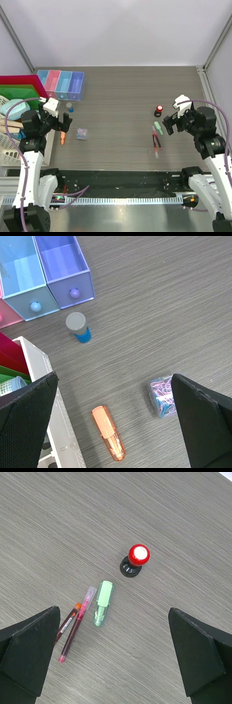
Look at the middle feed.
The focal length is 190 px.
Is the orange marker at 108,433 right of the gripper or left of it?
left
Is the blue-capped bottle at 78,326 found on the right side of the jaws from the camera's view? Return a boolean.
false
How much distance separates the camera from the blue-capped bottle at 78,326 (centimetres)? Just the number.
29.4
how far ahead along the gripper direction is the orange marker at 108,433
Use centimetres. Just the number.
0.8
